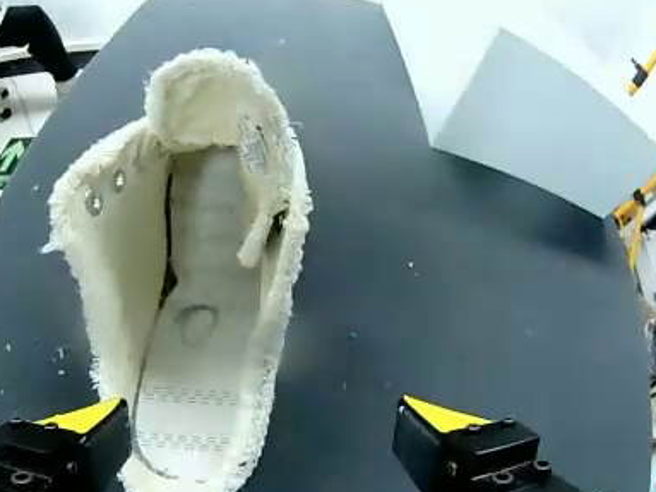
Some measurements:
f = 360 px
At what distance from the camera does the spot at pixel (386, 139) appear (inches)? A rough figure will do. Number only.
12
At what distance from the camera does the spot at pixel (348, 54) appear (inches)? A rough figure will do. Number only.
15
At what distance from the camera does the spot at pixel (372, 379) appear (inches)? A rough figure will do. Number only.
8
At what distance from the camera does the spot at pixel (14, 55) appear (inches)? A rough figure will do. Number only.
46
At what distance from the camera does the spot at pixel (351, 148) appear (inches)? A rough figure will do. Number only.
12
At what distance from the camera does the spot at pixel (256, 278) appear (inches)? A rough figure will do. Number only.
8
